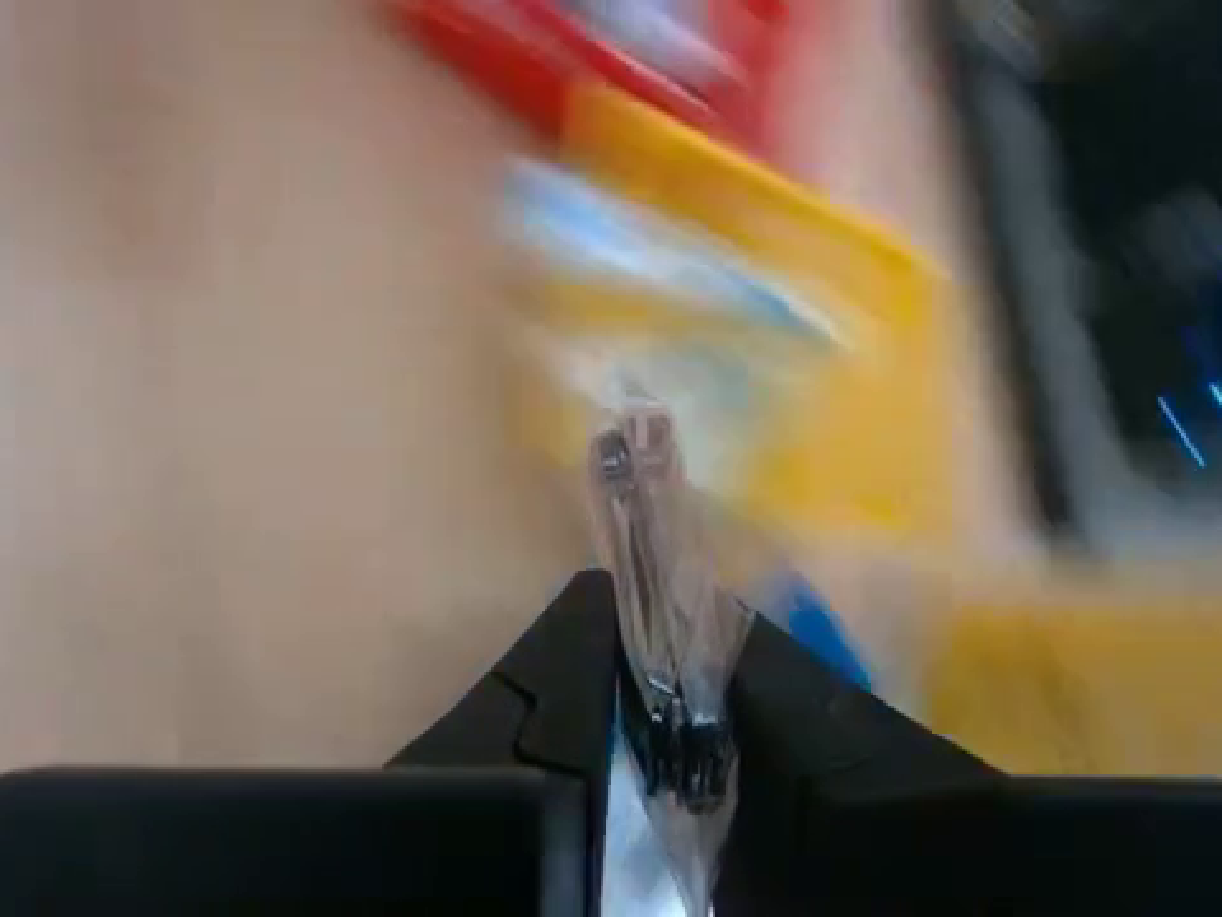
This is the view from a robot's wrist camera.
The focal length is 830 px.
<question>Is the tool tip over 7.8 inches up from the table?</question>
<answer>No.</answer>
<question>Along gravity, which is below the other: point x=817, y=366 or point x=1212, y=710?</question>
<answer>Point x=817, y=366 is lower.</answer>
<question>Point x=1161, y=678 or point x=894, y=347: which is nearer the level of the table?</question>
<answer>It's point x=894, y=347.</answer>
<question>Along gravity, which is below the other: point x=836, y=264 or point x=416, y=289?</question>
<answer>Point x=416, y=289 is lower.</answer>
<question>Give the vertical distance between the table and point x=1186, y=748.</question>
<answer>Its height is 4.0 inches.</answer>
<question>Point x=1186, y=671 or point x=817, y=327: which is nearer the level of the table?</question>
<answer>It's point x=817, y=327.</answer>
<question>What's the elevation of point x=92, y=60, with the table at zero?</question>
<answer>Its height is 0.0 inches.</answer>
